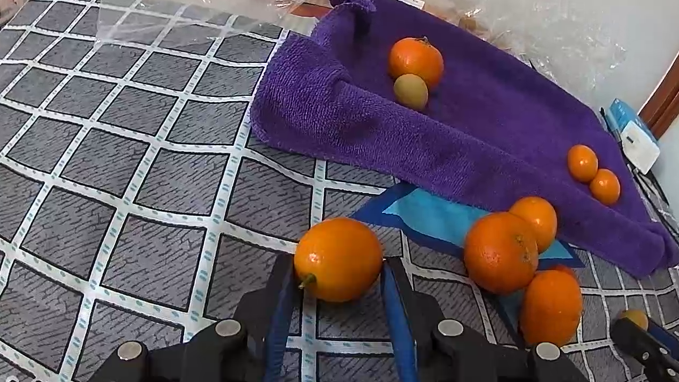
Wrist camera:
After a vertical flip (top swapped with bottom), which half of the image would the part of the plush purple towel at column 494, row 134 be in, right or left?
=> right
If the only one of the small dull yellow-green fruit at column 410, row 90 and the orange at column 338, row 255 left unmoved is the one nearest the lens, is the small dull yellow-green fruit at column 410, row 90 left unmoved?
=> no
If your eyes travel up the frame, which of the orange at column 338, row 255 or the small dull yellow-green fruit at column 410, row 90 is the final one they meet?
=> the small dull yellow-green fruit
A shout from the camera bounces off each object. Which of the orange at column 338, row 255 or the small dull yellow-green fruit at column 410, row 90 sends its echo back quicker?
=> the orange
